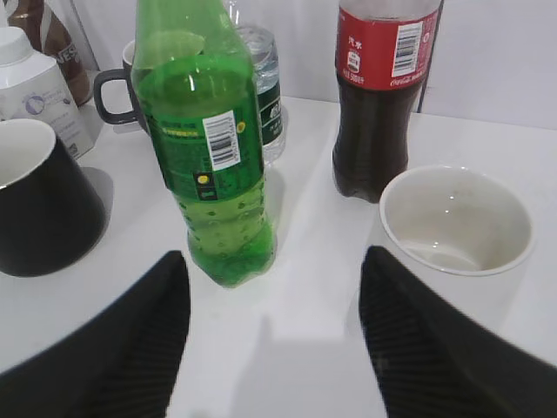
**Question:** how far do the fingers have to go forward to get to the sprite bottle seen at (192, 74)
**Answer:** The sprite bottle seen at (192, 74) is 9.8 centimeters ahead.

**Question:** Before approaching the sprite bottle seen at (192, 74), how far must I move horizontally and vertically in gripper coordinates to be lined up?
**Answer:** The alignment correction needed for the sprite bottle seen at (192, 74) in gripper coordinates is 3.5 centimeters to the left and 4.2 centimeters up.

